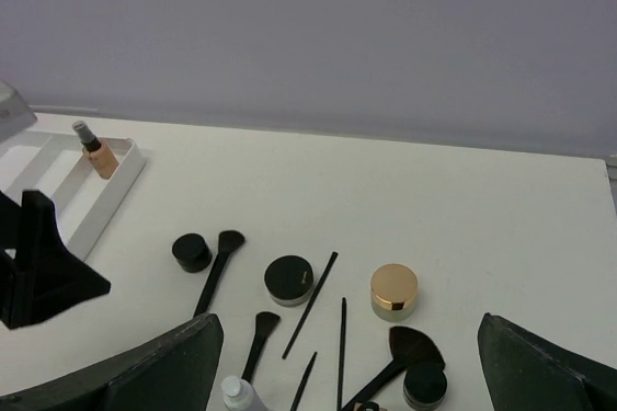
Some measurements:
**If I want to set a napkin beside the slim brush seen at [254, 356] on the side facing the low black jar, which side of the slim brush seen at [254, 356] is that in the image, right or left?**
right

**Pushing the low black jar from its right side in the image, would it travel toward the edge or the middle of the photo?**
the middle

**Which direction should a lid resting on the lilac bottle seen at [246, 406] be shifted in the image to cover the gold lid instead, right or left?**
right

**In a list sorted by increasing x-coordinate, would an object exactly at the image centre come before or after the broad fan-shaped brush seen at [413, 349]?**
before

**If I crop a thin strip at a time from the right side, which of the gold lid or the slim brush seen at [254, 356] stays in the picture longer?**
the slim brush

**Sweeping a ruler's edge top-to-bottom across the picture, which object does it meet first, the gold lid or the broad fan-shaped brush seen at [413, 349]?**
the gold lid

